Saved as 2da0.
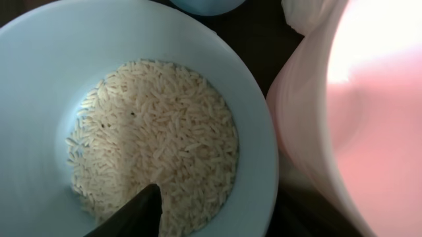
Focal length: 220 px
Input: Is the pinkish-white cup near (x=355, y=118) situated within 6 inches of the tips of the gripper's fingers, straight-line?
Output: Yes.
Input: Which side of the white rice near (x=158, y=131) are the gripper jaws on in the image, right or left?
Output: Right.
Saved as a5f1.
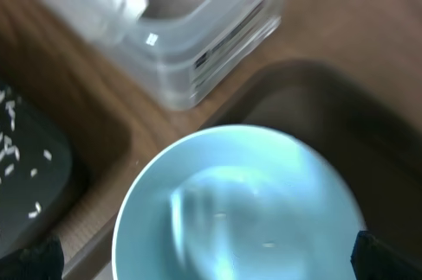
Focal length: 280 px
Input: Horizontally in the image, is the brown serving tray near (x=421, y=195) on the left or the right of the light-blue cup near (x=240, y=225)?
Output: Right.
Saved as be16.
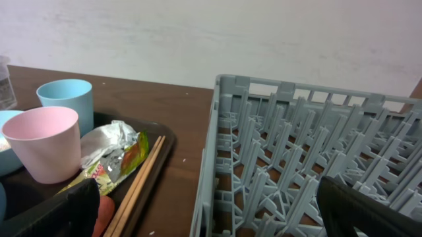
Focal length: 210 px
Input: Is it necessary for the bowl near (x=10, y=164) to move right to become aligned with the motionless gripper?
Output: Yes.
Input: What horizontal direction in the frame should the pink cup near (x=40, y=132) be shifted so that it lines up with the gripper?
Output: Right.
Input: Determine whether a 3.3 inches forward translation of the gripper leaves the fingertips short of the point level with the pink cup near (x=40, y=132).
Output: Yes.
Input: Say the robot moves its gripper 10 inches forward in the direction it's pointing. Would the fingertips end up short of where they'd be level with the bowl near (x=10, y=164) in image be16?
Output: No.
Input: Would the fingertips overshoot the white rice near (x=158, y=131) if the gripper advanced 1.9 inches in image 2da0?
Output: Yes.
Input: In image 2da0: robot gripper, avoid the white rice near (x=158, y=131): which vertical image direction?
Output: Down.
